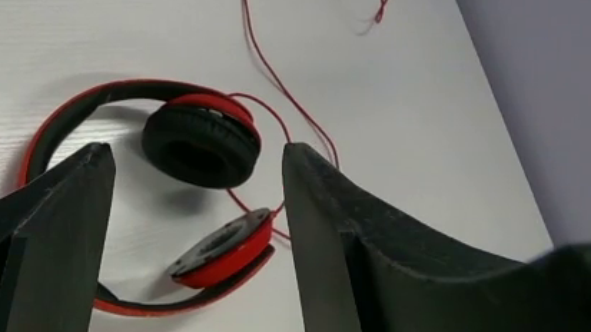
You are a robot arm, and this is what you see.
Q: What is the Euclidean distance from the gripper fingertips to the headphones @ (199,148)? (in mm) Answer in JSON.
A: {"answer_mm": 285}
